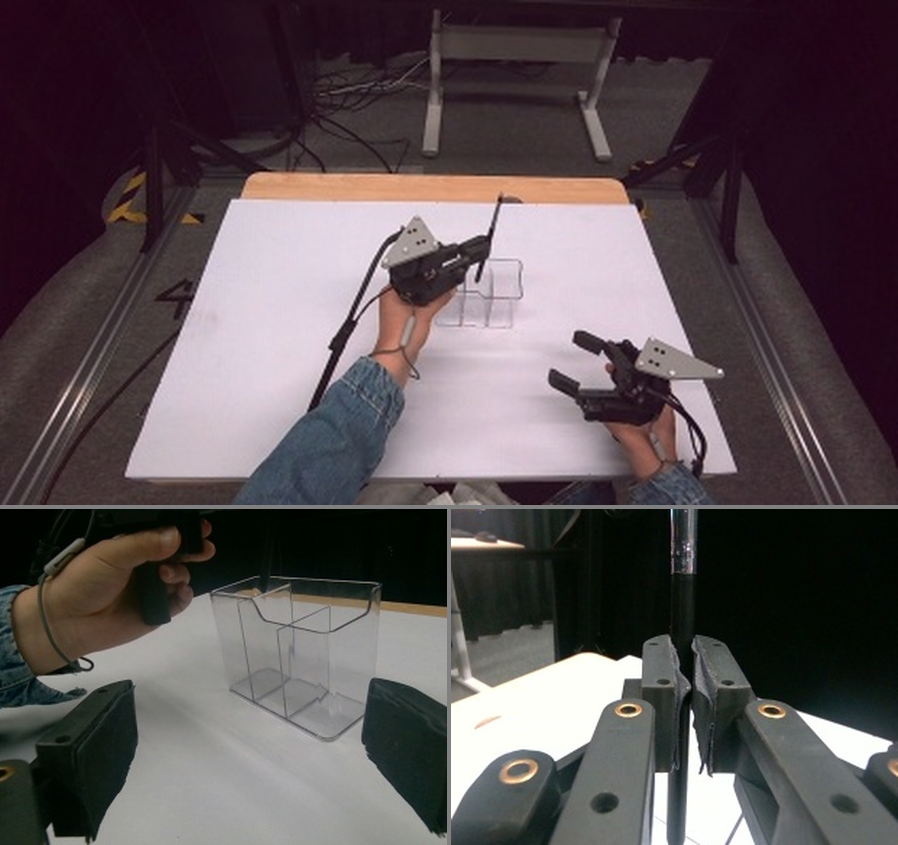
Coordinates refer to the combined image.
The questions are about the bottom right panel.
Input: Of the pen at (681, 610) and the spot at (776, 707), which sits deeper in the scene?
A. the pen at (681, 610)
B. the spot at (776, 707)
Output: A.
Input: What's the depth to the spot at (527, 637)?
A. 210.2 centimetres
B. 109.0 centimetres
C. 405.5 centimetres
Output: A.
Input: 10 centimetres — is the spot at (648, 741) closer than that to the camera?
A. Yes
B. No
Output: A.
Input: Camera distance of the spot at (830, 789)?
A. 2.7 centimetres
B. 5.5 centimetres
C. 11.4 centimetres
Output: B.
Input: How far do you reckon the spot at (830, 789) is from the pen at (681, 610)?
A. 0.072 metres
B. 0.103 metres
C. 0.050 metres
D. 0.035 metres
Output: A.
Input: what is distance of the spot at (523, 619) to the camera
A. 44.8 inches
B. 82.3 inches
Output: B.
